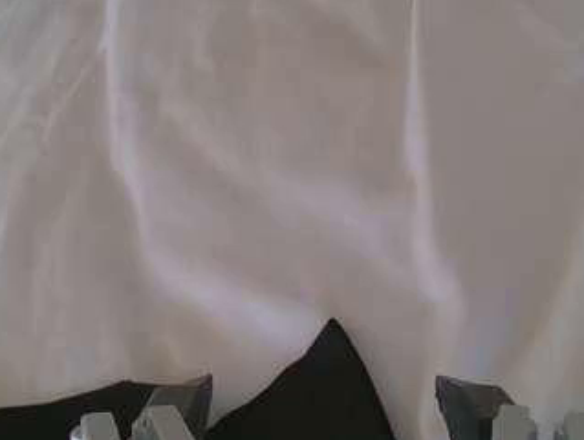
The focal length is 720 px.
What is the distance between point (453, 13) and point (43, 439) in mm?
293

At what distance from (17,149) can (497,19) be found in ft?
1.262

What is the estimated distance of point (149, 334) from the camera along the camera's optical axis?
359 millimetres

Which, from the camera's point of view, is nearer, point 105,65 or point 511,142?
point 511,142

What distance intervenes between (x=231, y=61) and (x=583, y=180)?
25.4 cm

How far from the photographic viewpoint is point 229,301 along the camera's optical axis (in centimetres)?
34.0

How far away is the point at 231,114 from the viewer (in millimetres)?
422

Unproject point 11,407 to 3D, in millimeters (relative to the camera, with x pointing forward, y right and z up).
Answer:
(369, -145, -98)

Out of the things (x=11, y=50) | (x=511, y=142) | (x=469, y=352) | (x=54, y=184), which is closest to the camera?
(x=469, y=352)

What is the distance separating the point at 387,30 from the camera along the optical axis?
0.387 metres

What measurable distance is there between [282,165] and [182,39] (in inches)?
7.12

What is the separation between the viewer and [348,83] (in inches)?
14.94

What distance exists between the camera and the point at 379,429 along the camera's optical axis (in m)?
0.255

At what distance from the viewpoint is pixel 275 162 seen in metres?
0.376

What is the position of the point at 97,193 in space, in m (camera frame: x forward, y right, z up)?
(0.456, -0.123, 0.017)

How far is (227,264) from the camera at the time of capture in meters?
0.355

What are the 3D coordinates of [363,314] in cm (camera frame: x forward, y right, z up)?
(29.0, 2.9, -3.8)

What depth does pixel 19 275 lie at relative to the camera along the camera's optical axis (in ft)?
1.471

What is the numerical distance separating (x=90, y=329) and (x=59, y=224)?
0.331 ft

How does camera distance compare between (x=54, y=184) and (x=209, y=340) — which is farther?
(x=54, y=184)

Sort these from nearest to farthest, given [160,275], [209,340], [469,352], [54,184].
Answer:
[469,352]
[209,340]
[160,275]
[54,184]

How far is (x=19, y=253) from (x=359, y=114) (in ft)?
0.810

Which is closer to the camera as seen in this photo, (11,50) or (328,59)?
(328,59)
